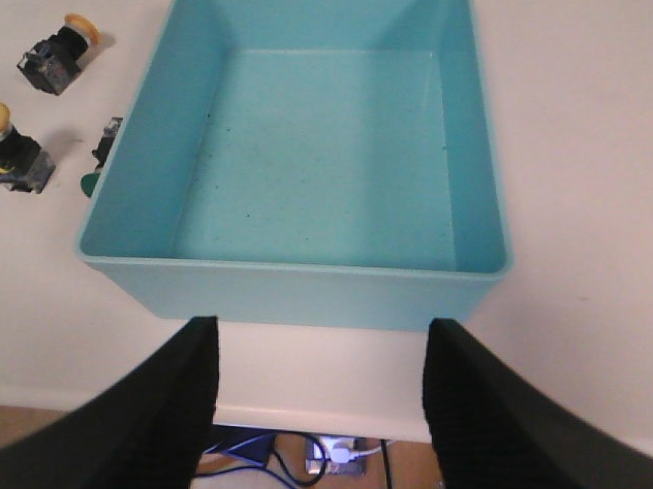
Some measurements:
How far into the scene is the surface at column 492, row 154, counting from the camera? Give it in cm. 30 cm.
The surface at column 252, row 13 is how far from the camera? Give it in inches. 19 in.
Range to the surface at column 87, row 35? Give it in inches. 20 in.
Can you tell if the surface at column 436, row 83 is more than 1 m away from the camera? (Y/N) N.
